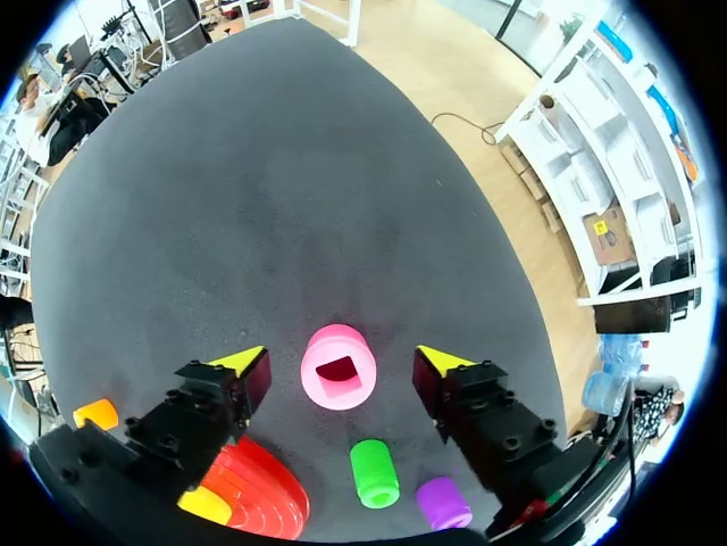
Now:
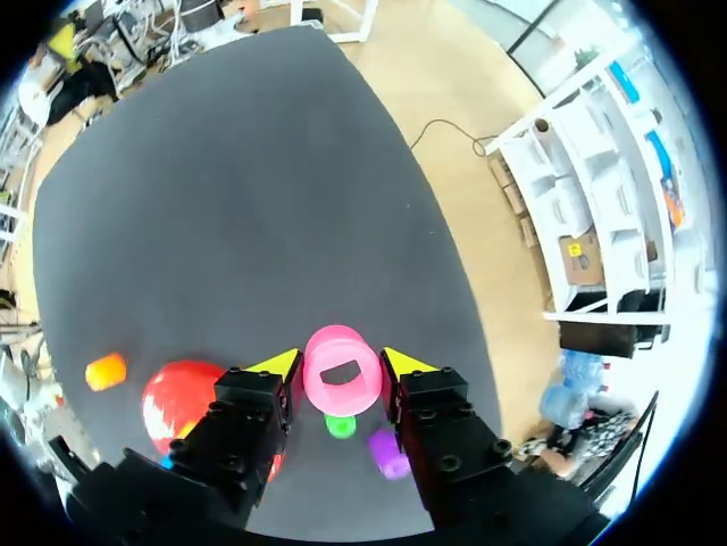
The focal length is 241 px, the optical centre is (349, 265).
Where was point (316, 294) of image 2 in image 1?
[327, 314]
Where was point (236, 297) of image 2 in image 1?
[220, 328]
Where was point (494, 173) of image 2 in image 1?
[508, 160]
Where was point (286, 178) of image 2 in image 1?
[273, 164]
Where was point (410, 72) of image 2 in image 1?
[405, 70]
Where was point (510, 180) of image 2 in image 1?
[525, 165]
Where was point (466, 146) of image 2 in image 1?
[475, 136]
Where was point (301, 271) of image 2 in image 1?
[303, 284]
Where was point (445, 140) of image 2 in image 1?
[454, 133]
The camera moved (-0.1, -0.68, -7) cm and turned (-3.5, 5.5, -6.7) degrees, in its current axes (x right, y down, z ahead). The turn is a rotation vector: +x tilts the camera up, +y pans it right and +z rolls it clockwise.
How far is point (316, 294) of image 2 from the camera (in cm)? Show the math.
Same point in image 1: (327, 314)
Lens distortion: small
With the camera's turn undone = (327, 314) rotated by (3.5, -5.5, 6.7) degrees = (299, 295)
Shift in x = 299 - 316 = -17 px
Pixels from centre = 299 - 349 = -50 px
Depth = (focal length × move right - pixels from centre × move ahead) / shift = (241 × (-0.1) - (-50) × (-7)) / (-17) = (-24.1 - 350) / (-17) = -374.1 / (-17) = 22.0 cm
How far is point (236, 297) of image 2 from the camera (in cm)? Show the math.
Same point in image 1: (220, 328)
Lens distortion: too large to triangulate
Depth by eye ≈ 21.0 cm
